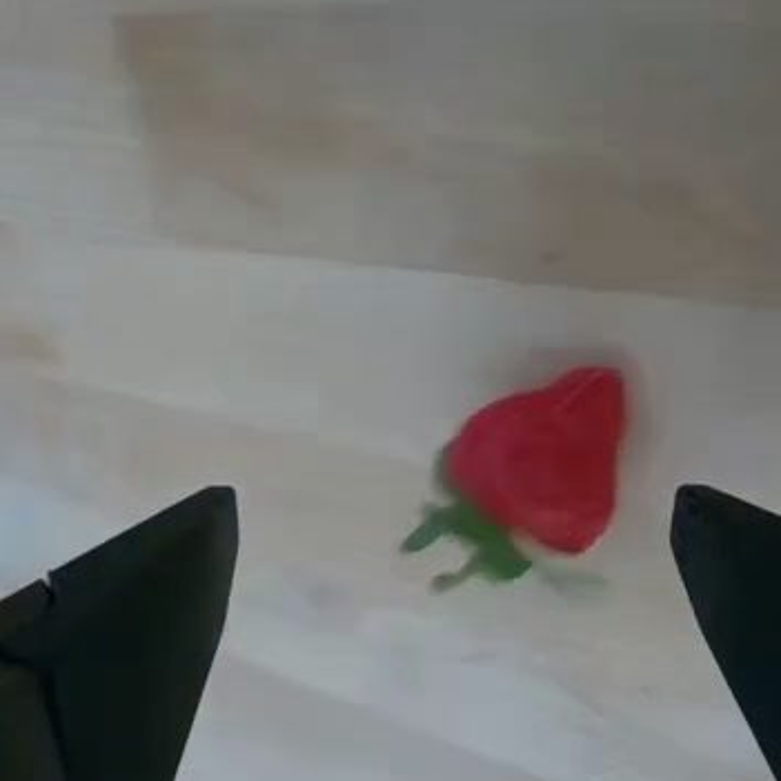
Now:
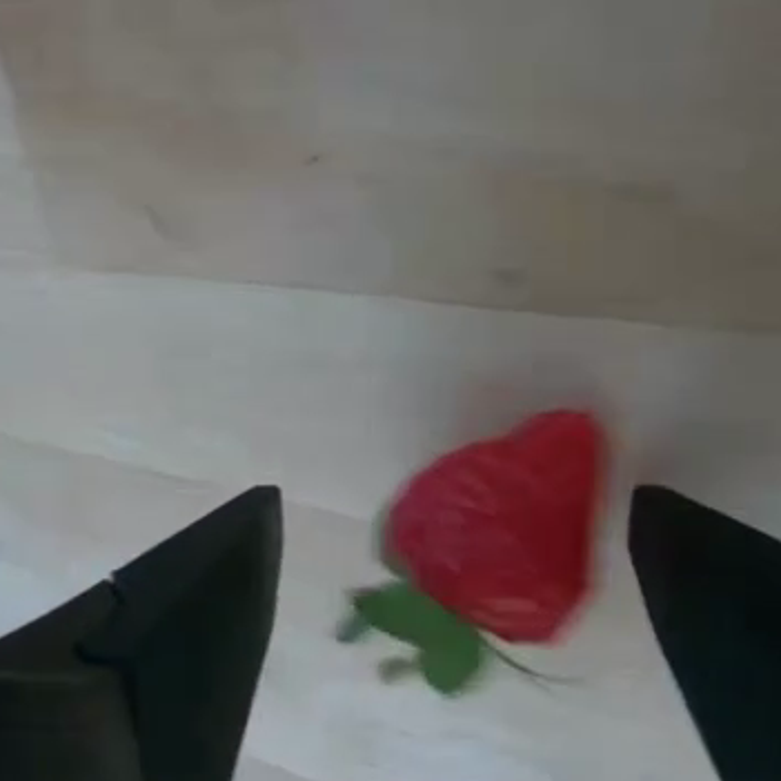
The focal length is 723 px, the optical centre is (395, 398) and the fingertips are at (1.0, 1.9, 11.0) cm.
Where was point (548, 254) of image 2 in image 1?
[583, 241]
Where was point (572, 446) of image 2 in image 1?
[602, 396]
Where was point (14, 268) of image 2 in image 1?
[119, 242]
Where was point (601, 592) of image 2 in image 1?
[624, 511]
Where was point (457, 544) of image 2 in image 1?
[505, 470]
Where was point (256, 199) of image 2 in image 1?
[337, 188]
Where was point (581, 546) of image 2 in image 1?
[610, 474]
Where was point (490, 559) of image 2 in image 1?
[534, 482]
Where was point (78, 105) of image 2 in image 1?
[190, 106]
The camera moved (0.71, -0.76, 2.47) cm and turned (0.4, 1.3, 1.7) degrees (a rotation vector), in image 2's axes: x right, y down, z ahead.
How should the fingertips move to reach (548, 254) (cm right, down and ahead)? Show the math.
In image 1: (583, 241)
Lens distortion: small, but there's too little parallax to triangulate reliably
Depth ≈ 10.0 cm
Right of the camera = (x - centre x) · depth / focal length = (548 - 395) · 10.0 / 723 = 2.1 cm
Down from the camera = (y - centre y) · depth / focal length = (254 - 398) · 10.0 / 723 = -2.0 cm
Offset = (right, down, depth) - fingertips = (2.1, -2.0, 10.0) - (1.0, 1.9, 11.0) = (1.1, -3.9, -1.0) cm
Between the fingers? no
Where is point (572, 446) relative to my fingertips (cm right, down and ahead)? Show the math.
In image 1: (602, 396)
Lens distortion: small
Corrected for the turn = (602, 396) rotated by (-0.4, -1.3, -1.7) degrees = (584, 395)
Disparity in y = 395 - 446 = -51 px
Pixels from centre = 395 - 398 = -3 px
Depth = (focal length · move down - pixels from centre · move ahead) / disparity = (723 · (-0.76) - (-3) · 2.47) / (-51) = (-549.48 - (-7.41)) / (-51) = -542.07 / (-51) = 10.6 cm
Right of the camera = (x - centre x) · depth / focal length = (572 - 395) · 10.6 / 723 = 2.6 cm
Down from the camera = (y - centre y) · depth / focal length = (446 - 398) · 10.6 / 723 = 0.7 cm
Offset = (right, down, depth) - fingertips = (2.6, 0.7, 10.6) - (1.0, 1.9, 11.0) = (1.6, -1.2, -0.4) cm
Between the fingers? maybe
